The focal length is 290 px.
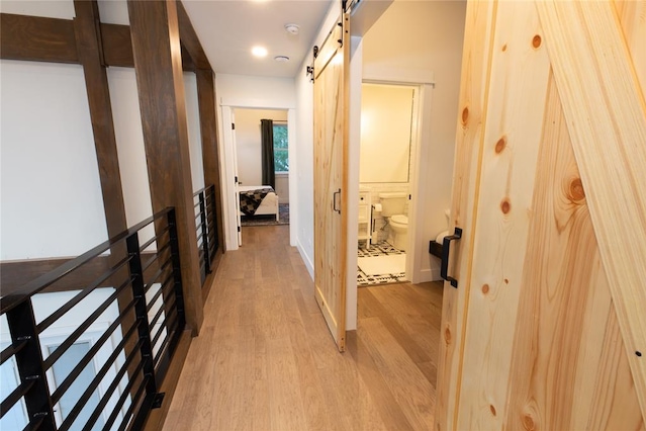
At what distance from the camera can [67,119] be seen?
7.50 feet

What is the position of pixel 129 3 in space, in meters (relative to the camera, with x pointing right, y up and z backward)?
(-1.15, 1.26, -1.72)

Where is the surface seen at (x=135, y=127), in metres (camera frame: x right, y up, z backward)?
(-1.51, 0.71, -2.32)

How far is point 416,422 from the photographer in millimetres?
1487

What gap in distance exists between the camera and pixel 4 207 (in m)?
2.31

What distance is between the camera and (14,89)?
7.26 feet

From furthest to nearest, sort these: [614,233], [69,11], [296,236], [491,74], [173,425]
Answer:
[296,236] > [69,11] > [173,425] > [491,74] > [614,233]

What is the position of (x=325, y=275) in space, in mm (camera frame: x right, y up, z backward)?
(18, -512, -2448)

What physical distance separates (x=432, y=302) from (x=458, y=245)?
6.85 feet

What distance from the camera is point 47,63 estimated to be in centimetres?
222

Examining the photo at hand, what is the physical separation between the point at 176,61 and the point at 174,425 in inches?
84.4

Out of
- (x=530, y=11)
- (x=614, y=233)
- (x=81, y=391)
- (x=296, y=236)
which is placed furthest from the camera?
(x=296, y=236)

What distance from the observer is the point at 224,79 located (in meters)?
3.92

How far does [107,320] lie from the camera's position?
2712mm

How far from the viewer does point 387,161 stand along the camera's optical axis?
4468 mm

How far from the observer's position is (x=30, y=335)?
0.85 metres

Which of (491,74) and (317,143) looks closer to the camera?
(491,74)

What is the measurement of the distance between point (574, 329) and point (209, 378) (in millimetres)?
1899

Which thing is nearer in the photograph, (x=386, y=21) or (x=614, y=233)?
(x=614, y=233)

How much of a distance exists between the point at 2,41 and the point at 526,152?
337 centimetres

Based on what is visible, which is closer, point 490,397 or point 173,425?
point 490,397

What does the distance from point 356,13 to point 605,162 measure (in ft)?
4.96

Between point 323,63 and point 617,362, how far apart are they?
2279 millimetres
